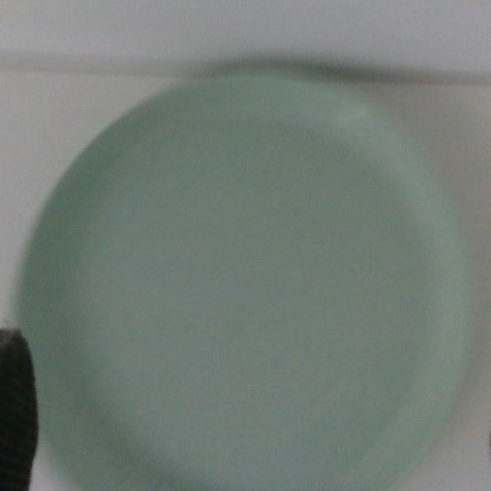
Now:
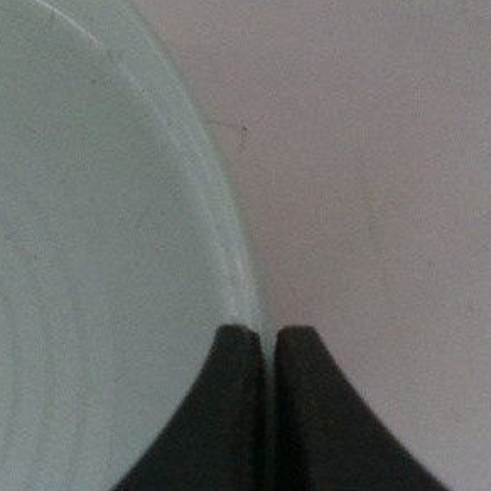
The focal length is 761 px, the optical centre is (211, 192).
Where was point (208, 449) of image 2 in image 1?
on the gripper
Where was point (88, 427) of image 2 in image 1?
out of view
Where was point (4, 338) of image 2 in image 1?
out of view
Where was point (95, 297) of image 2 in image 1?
out of view
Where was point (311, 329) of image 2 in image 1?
on the gripper
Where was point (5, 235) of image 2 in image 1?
out of view
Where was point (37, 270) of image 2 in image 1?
out of view
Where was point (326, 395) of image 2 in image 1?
on the gripper
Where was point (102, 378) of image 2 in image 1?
out of view
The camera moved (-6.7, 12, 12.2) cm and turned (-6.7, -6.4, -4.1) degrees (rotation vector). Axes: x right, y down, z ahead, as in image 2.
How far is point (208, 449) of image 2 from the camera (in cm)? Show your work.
Same point in image 1: it moves with the camera, so can't triangulate
Estimated depth ≈ 8.2 cm
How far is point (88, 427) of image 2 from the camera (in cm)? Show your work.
Same point in image 1: out of view, so can't triangulate
Estimated depth ≈ 13.6 cm
